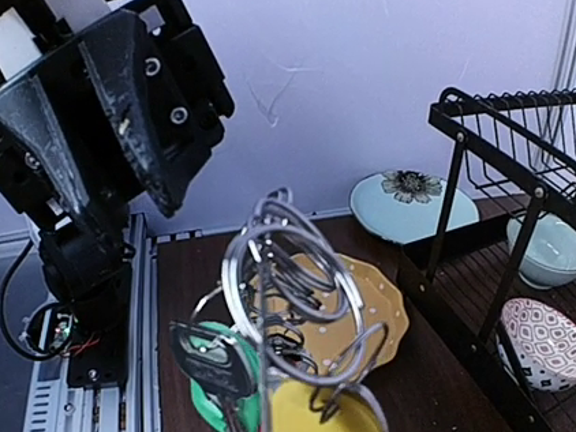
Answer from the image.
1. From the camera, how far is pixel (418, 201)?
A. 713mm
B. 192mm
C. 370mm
A
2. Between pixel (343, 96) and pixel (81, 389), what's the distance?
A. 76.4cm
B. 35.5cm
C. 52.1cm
C
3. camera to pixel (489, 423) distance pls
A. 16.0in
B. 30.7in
A
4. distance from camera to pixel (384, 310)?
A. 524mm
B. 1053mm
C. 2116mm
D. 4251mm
A
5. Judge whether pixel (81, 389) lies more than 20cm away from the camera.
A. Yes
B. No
A
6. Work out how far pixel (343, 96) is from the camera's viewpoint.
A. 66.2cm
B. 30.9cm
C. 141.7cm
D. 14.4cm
A
